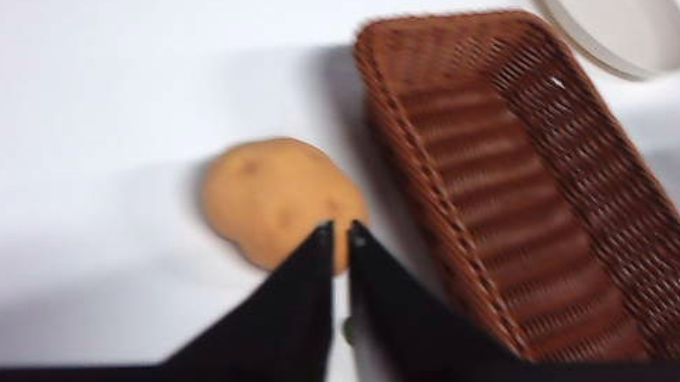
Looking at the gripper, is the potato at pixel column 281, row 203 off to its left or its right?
left
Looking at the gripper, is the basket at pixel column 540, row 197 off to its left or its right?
right
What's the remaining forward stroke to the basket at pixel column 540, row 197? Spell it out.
twenty-nine centimetres
